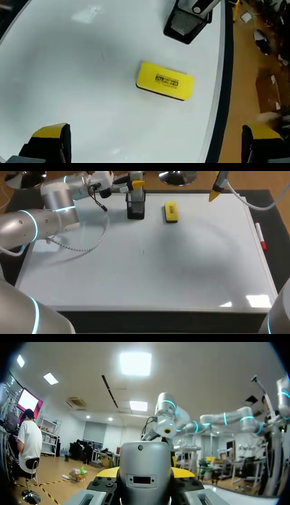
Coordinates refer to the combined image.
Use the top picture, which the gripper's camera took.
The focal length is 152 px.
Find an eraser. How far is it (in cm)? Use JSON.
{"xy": [165, 82], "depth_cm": 28.4}
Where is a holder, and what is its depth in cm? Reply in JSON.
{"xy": [183, 23], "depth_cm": 30.7}
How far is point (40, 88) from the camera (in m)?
0.24
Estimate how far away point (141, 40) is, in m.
0.34
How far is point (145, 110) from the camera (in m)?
0.28
